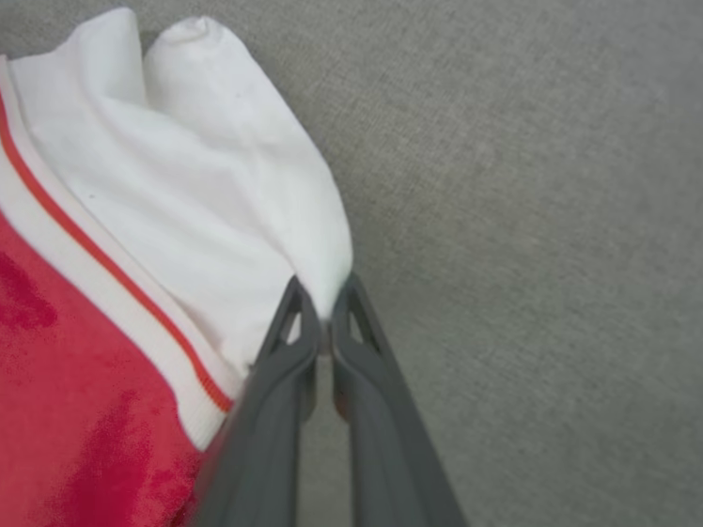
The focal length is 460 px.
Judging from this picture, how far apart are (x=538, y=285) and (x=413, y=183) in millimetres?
53

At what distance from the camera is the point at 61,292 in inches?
5.08

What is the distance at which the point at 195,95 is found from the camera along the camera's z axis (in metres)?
0.145

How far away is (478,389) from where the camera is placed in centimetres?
15.0

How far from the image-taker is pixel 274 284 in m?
0.123

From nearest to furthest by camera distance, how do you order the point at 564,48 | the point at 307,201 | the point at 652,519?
the point at 307,201, the point at 652,519, the point at 564,48

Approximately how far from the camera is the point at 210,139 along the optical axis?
0.134 metres

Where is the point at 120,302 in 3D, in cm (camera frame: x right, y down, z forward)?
(-6.7, 1.1, 12.7)

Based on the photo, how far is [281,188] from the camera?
126 mm

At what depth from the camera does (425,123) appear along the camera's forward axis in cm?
16.2

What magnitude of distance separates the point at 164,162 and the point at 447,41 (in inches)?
4.34

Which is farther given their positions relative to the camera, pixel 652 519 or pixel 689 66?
pixel 689 66

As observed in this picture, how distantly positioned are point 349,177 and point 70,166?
0.090 meters

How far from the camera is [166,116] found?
0.447 feet

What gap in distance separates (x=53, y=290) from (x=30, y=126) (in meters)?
0.058

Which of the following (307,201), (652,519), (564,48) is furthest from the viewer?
(564,48)

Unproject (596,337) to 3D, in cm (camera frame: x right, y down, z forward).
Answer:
(7.9, 2.4, 15.3)

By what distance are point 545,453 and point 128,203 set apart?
5.94 inches

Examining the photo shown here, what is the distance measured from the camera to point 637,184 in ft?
0.531

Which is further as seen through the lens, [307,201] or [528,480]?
[528,480]

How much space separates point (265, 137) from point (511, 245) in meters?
0.088

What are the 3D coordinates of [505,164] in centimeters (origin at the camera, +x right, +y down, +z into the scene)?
(5.2, -3.4, 16.1)

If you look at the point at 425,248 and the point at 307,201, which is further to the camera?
the point at 425,248
